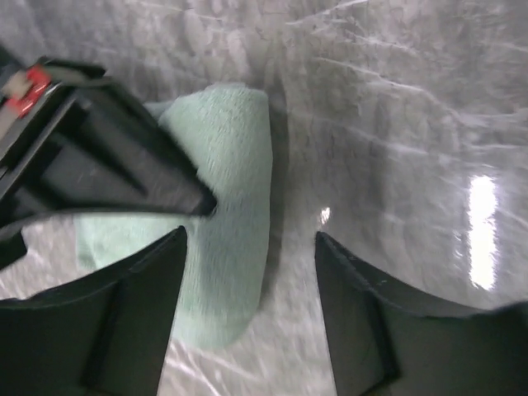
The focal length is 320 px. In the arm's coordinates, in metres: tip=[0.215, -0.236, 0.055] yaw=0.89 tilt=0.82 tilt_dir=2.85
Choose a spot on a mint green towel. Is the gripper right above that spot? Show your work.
Mint green towel: pixel (220, 123)
Spot straight below the gripper: (275, 224)
Offset right in the picture ~ -0.021 m
Offset up in the picture ~ 0.054 m
Picture right, in the arm's axes = (cos(yaw), sin(yaw)) = (cos(0.89), sin(0.89)) = (0.629, 0.777)
Picture up, in the arm's axes = (-sin(yaw), cos(yaw)) = (-0.777, 0.629)
Move = offset right * picture right + offset up * picture up = -0.021 * (0.629, 0.777) + 0.054 * (-0.777, 0.629) = (-0.055, 0.018) m
New position = tip + move = (0.215, -0.236) + (-0.055, 0.018) = (0.160, -0.218) m
Length of the move = sqrt((-0.055)**2 + 0.018**2) = 0.058 m
Lined up (within 0.02 m)? 0.058 >= 0.02, so no
